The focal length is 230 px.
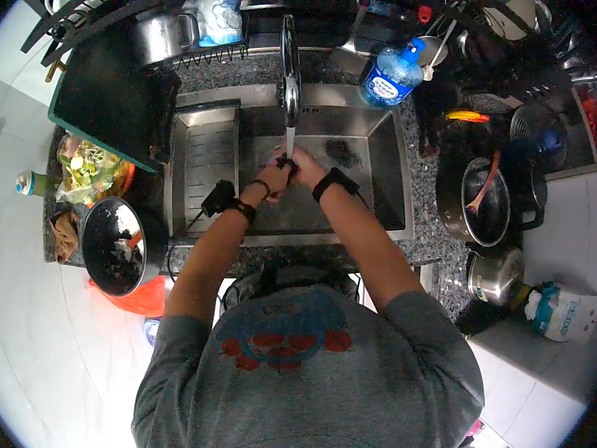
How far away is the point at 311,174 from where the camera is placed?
18.76 inches

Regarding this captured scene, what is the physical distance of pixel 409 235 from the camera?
57.5 cm

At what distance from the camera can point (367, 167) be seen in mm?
738

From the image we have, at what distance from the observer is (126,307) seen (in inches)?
29.45

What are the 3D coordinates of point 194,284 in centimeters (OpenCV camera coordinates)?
(-13.3, 7.9, 26.7)

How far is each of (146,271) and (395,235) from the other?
2.162ft

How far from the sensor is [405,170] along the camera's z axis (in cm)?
57.6

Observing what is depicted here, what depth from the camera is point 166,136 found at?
0.53 metres

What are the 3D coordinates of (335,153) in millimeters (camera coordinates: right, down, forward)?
(126, -237, 745)

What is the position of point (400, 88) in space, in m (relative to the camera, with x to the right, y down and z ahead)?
(0.252, -0.328, 0.449)

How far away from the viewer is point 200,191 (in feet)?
1.92

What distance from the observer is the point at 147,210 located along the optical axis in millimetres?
499

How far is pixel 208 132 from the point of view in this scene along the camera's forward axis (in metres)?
0.59
